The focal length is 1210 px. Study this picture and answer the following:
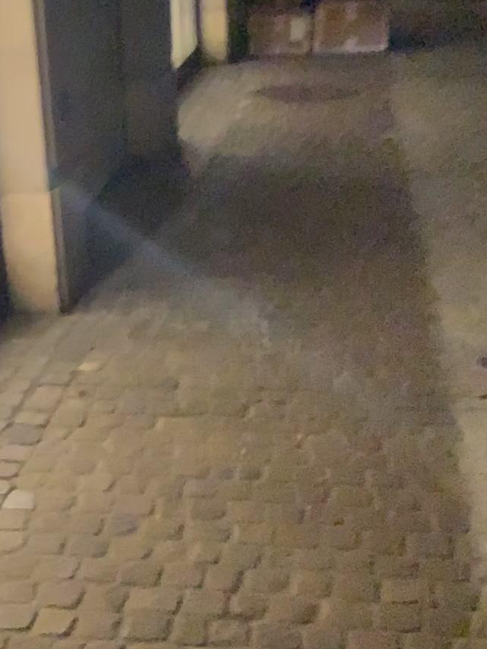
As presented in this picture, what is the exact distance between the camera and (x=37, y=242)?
4.14m

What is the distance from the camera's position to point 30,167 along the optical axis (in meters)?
4.07

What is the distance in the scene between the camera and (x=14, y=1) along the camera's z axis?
12.9 ft

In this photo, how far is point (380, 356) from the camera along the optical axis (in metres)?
3.78

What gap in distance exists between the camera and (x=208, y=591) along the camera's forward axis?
8.30 feet

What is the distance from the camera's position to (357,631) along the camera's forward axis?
2398 mm

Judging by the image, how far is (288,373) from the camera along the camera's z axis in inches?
144

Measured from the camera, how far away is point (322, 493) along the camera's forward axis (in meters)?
2.94

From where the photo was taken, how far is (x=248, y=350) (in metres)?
3.85
